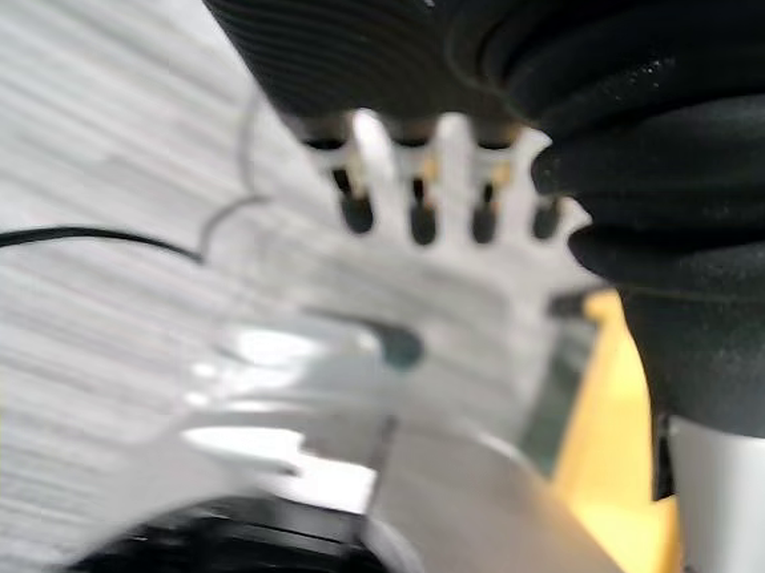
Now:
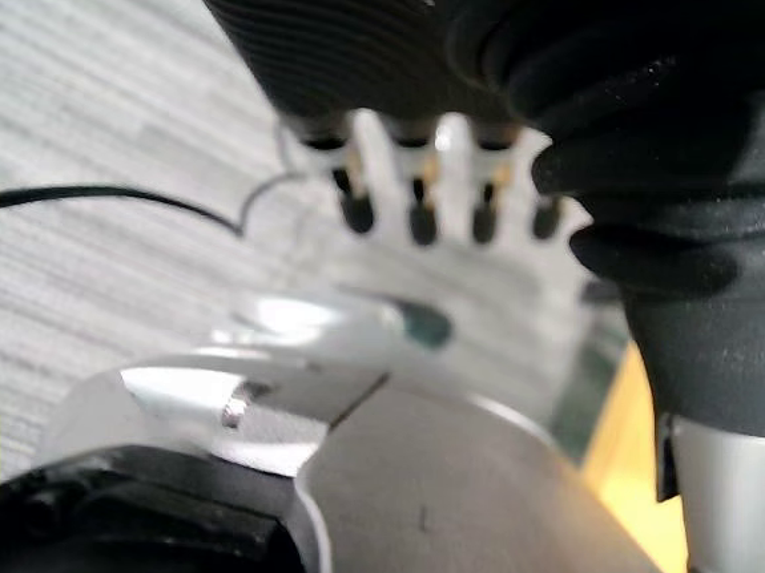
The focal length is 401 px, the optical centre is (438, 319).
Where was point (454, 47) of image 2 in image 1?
on the gripper
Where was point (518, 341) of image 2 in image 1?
[488, 356]
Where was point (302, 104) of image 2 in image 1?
on the gripper
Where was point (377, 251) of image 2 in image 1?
[344, 271]
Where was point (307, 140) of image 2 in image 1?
on the gripper
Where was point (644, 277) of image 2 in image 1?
on the gripper
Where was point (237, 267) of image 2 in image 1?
[203, 294]
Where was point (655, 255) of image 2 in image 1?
on the gripper
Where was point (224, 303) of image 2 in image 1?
[189, 332]
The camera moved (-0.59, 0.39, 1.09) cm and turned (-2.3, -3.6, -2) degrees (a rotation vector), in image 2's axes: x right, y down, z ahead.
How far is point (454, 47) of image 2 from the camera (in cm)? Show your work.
In image 1: it moves with the camera, so can't triangulate
Estimated depth ≈ 7.8 cm
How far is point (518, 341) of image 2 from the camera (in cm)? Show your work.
In image 1: (488, 356)
Lens distortion: small
With the camera's turn undone = (488, 356) rotated by (2.3, 3.6, 2) degrees = (513, 342)
Disparity in x = 513 - 518 = -5 px, too small to triangulate
Estimated depth ≈ 58.4 cm
